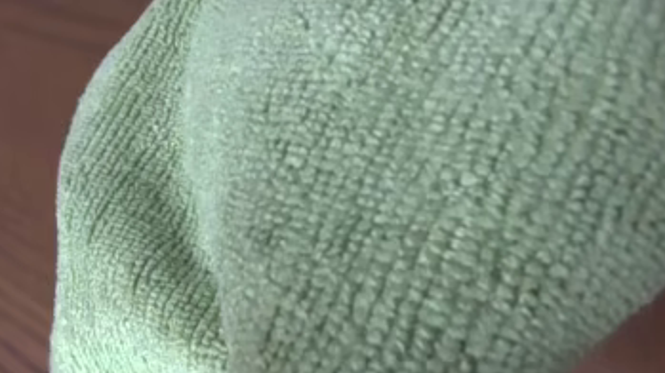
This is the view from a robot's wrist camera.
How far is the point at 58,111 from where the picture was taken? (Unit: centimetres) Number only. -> 28.7
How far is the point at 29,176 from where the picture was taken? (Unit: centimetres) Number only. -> 28.5
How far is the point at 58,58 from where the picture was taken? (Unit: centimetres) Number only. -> 29.5
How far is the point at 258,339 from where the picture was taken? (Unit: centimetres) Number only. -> 7.1
